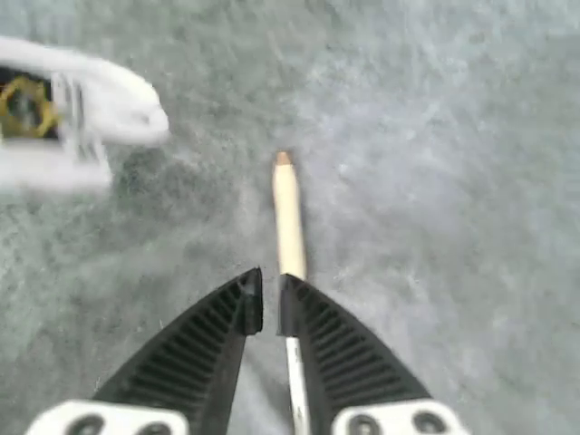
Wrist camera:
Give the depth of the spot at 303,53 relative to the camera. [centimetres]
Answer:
17.4
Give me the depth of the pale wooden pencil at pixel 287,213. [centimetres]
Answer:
17.6
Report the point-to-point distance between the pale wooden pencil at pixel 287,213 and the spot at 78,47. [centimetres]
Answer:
11.2
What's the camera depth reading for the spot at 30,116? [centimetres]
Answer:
17.2
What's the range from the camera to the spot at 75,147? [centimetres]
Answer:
17.6
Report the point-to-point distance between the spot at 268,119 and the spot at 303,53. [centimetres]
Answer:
3.1
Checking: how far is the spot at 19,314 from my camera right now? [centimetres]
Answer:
18.9
